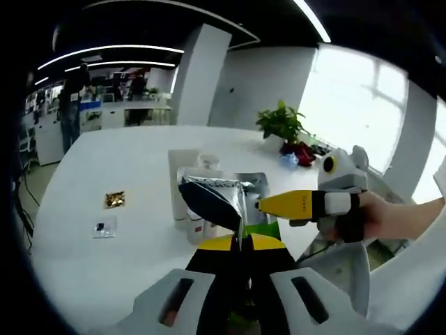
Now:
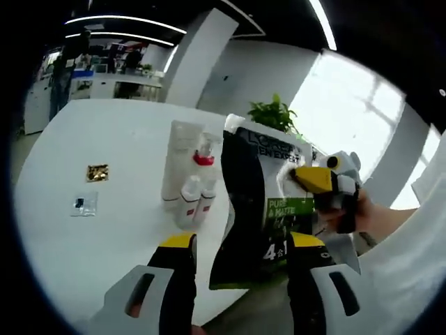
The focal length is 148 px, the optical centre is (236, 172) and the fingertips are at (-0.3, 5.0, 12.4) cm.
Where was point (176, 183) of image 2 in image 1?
[182, 204]
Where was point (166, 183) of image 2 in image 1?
[174, 205]
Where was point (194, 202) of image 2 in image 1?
[200, 220]
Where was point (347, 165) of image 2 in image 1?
[345, 167]
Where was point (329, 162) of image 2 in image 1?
[325, 165]
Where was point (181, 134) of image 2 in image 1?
[179, 160]
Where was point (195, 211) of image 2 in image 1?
[203, 228]
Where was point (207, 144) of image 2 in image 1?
[206, 166]
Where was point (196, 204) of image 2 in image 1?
[202, 222]
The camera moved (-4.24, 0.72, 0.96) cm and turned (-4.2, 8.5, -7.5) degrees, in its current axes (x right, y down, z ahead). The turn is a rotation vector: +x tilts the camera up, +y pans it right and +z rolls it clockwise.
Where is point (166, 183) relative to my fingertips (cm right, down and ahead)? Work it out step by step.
In image 1: (174, 205)
Lens distortion: small
With the camera's turn undone = (174, 205) rotated by (4.2, -8.5, 7.5) degrees = (144, 186)
Shift in x = 144 - 166 = -22 px
Pixels from centre = 144 - 236 = -92 px
Depth = (focal length * move right - pixels from centre * move ahead) / shift = (148 * (-4.24) - (-92) * 0.96) / (-22) = (-627.52 - (-88.32)) / (-22) = -539.2 / (-22) = 24.5 cm
Right of the camera ≈ -12.6 cm
Down from the camera ≈ 2.1 cm
Offset = (right, down, depth) - fingertips = (-12.6, 2.1, 24.5) - (-0.3, 5.0, 12.4) = (-12.3, -2.9, 12.1) cm
Would the fingertips close on that exact spot? no
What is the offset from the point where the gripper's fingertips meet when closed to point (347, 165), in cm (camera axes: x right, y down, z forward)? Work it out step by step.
In image 1: (345, 167)
Lens distortion: too large to triangulate
Estimated depth ≈ 19.4 cm
Right of the camera ≈ 18.3 cm
Down from the camera ≈ -1.2 cm
Offset = (right, down, depth) - fingertips = (18.3, -1.2, 19.4) - (-0.3, 5.0, 12.4) = (18.6, -6.2, 7.0) cm
Would the fingertips close on that exact spot? no
